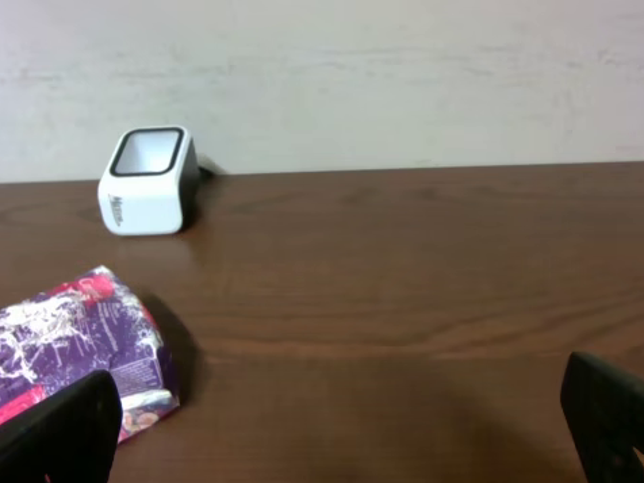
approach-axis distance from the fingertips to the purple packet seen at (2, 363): 12 cm.
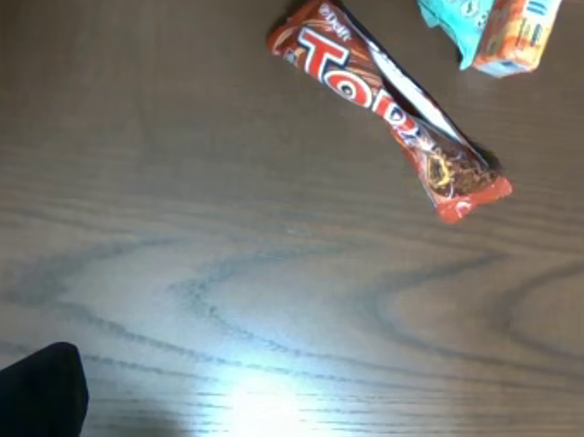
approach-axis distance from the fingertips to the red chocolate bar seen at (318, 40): 26 cm.
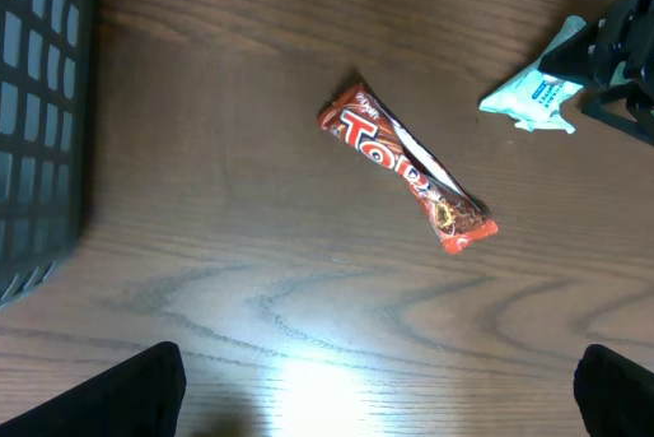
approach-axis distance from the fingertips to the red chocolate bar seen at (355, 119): 26 cm.
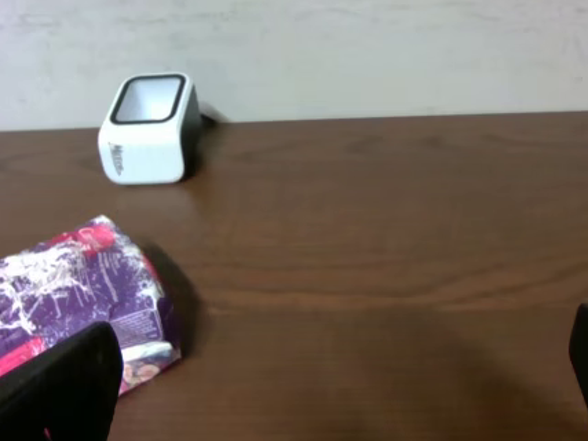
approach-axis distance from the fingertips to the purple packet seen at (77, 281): 14 cm.
